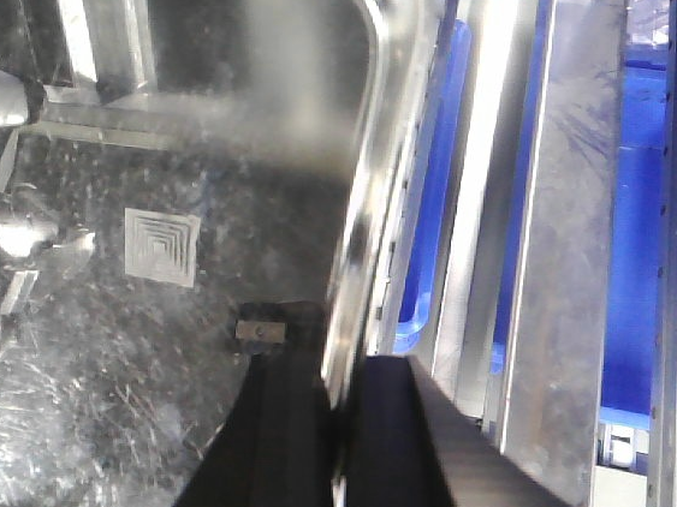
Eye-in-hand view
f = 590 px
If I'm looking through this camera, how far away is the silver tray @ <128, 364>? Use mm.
Depth: 235 millimeters.

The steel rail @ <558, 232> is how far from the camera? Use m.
0.269 meters from the camera.

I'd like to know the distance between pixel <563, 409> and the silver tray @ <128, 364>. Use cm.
My estimate is 17.8 centimeters.

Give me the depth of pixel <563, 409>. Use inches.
Depth: 10.0 inches.

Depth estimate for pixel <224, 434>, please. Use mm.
It's roughly 90 millimeters from the lens.

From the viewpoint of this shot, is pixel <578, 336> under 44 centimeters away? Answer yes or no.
Yes.

